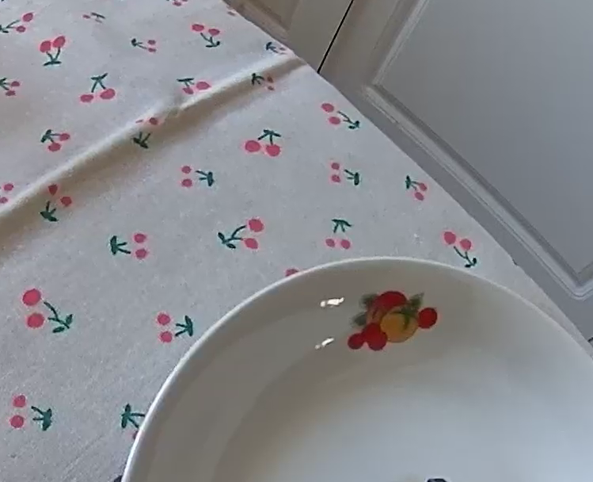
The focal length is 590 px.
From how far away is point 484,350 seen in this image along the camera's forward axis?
0.186 m

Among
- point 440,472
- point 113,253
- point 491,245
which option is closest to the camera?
point 440,472

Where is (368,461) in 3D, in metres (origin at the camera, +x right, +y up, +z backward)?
(0.021, -0.064, -0.164)

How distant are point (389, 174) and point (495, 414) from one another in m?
0.113

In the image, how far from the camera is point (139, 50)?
0.250 meters

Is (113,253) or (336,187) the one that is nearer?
(113,253)

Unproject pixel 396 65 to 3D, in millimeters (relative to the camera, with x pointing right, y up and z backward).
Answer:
(141, 254, -814)

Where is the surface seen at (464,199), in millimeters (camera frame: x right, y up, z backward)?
(247, 67, -850)

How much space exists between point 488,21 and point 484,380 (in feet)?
2.031

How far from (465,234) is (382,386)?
0.099 m

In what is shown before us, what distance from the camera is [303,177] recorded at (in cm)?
23.6

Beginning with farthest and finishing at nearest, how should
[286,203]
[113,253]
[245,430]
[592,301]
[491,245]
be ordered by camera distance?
[592,301] > [491,245] > [286,203] > [113,253] > [245,430]

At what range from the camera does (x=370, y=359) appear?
176 millimetres

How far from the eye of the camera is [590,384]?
0.589 ft

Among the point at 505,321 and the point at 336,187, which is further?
the point at 336,187

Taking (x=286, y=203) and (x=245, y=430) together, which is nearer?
(x=245, y=430)

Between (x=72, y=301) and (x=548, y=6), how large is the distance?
644mm

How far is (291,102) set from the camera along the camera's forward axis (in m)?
0.259

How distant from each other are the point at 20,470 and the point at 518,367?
0.161 meters

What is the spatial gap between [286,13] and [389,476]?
2.744ft

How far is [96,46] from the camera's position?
24.0cm

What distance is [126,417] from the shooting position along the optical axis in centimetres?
16.3

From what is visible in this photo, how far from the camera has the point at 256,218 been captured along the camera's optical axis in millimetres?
216
